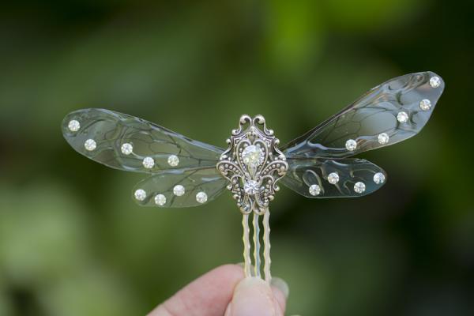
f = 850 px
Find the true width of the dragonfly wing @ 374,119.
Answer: 1.8 centimetres wide.
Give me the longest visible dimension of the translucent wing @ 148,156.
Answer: My estimate is 5.9 centimetres.
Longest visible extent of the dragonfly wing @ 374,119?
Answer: 5.7 centimetres, roughly.
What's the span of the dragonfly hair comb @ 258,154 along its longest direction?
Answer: around 11.8 centimetres
